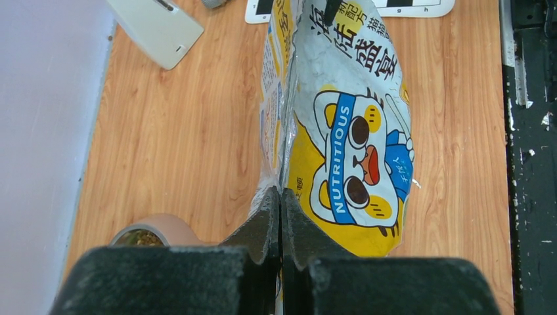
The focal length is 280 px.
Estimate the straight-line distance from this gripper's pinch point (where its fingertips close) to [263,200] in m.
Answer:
0.027

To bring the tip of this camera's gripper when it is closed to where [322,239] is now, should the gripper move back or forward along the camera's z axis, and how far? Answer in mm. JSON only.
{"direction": "back", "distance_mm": 67}

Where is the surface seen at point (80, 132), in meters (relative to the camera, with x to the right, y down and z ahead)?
(-0.416, -0.058, 0.576)

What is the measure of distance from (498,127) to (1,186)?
74.6cm

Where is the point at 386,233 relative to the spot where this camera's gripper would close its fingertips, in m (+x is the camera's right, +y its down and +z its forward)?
(0.074, 0.034, 0.052)

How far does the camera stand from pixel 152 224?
437 mm

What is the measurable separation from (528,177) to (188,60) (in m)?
0.556

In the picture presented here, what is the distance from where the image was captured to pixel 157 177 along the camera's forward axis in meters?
0.505

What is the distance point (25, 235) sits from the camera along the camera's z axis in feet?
1.608

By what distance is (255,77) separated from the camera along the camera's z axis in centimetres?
48.5

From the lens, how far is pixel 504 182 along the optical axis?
0.345 metres

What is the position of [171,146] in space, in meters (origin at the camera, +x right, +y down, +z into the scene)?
(-0.203, -0.026, 0.510)

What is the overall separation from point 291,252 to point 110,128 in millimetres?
611

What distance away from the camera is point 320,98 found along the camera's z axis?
0.654 feet

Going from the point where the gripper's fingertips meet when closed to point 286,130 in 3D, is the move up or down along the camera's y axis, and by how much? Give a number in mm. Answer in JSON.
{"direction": "up", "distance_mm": 34}

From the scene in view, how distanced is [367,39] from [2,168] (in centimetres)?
58.6

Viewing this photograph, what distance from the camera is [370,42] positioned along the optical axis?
23.6 centimetres

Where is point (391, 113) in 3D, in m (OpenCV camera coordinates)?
(0.097, -0.043, 0.256)

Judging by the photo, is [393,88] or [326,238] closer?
[326,238]

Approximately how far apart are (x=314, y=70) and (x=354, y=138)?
62mm

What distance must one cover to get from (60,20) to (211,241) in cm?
51.5

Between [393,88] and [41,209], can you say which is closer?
[393,88]

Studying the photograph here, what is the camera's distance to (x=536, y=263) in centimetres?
32.1

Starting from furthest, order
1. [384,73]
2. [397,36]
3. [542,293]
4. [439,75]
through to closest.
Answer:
1. [397,36]
2. [439,75]
3. [542,293]
4. [384,73]

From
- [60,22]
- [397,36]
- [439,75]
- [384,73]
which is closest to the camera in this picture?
[384,73]

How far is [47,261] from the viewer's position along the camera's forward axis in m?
0.521

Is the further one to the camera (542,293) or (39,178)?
(39,178)
